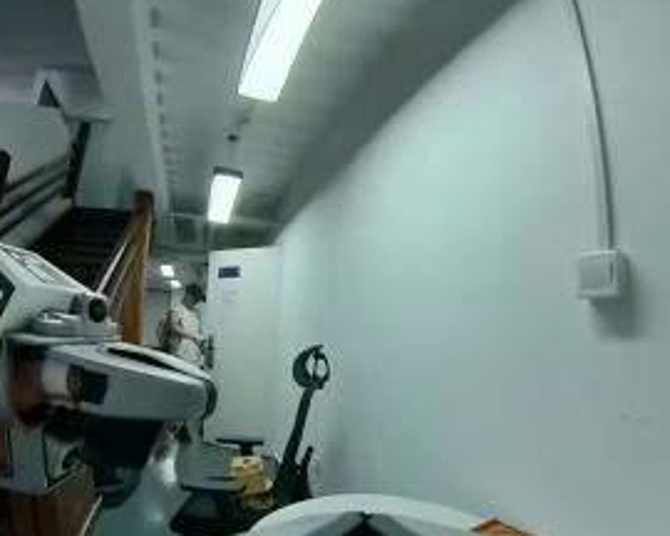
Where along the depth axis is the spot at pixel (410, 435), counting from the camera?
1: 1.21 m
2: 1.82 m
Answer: 1
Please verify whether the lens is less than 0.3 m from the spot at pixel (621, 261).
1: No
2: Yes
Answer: 1
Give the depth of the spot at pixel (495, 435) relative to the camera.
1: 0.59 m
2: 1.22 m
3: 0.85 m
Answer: 3
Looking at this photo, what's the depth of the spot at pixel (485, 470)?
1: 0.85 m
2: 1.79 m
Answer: 1
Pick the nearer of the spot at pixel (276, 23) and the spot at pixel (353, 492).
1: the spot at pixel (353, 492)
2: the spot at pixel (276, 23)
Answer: 2
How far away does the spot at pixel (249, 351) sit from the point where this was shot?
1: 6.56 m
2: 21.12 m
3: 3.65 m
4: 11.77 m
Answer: 3
